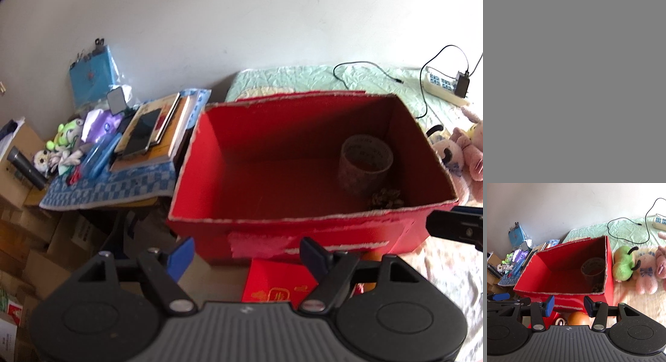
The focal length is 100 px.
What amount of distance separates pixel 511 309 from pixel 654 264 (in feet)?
1.05

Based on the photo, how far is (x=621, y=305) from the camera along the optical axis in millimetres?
84

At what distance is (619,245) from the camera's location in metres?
0.42

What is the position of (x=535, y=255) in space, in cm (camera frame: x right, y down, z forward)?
(-17.1, -7.0, 40.3)

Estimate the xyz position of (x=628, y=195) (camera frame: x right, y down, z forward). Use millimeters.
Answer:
(321, -451, 420)

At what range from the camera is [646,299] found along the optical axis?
23.7 centimetres

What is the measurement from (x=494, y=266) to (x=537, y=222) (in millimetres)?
794

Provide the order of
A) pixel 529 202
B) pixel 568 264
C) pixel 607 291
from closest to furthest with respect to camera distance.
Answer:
pixel 607 291
pixel 568 264
pixel 529 202

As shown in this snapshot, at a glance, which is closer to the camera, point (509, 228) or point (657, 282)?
point (657, 282)

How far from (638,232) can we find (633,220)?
15.0 cm

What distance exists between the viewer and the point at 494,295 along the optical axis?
0.19m

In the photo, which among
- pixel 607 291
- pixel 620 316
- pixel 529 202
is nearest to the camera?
pixel 620 316

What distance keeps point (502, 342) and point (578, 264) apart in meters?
0.38

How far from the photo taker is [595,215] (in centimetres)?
60.4

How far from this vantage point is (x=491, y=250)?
1.30 m

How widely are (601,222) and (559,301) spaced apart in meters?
0.61

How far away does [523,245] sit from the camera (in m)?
0.78

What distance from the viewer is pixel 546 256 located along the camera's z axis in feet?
1.35

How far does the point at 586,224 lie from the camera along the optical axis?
2.213 ft

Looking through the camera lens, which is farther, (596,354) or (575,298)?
(575,298)

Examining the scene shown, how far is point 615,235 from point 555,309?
0.44 m

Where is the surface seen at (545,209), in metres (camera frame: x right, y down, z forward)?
(-0.223, -0.472, 0.644)

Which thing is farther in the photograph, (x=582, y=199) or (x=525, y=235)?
(x=525, y=235)
